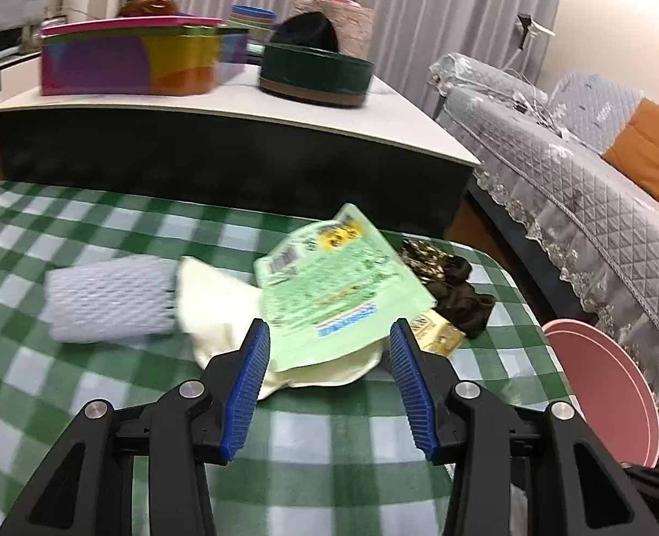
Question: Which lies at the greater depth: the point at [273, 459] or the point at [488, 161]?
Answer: point at [488, 161]

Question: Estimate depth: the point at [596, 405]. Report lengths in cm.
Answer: 34.6

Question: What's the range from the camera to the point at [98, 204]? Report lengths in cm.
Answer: 27.8

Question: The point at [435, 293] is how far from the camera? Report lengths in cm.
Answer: 25.9

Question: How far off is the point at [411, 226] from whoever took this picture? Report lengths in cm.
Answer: 35.6

